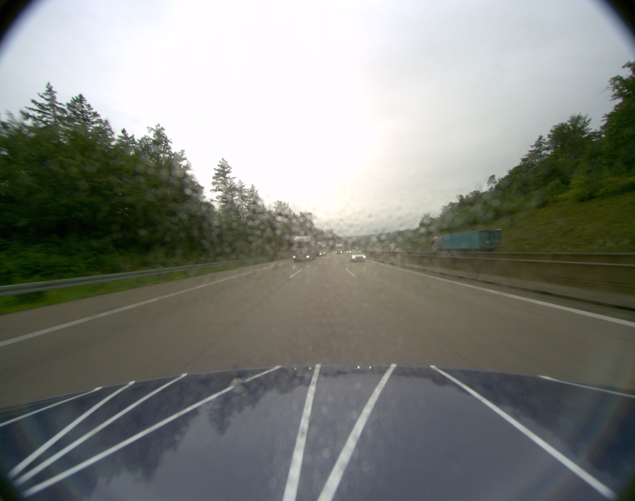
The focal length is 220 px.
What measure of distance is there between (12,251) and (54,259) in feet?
5.13

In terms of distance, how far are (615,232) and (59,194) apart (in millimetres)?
49928

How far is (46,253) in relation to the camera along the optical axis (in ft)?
38.3

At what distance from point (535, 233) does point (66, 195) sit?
55.2 m

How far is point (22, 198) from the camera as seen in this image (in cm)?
1118

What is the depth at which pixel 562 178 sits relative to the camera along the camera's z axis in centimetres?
5833

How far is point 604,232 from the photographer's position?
2570 cm

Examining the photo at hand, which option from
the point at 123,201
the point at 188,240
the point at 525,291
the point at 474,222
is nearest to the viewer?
the point at 525,291

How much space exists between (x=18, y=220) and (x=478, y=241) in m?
38.8

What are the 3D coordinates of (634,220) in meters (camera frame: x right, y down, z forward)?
(34.61, -3.53, 24.43)

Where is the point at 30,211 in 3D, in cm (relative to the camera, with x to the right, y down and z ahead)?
(-1476, -213, 1142)

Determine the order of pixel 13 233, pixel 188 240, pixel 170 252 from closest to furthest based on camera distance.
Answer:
pixel 13 233 → pixel 170 252 → pixel 188 240

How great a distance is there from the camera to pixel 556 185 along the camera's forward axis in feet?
167

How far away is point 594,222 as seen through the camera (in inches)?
1132

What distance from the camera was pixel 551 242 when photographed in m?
31.1

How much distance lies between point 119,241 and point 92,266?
26.3 feet

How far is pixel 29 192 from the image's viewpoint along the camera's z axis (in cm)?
1113

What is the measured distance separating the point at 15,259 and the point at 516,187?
296 ft

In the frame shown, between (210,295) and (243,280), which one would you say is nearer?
(210,295)

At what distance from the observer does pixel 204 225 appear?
997 inches

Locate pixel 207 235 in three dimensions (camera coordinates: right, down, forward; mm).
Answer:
(-13084, -2044, 26185)

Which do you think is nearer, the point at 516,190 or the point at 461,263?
the point at 461,263

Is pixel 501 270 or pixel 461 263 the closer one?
pixel 501 270
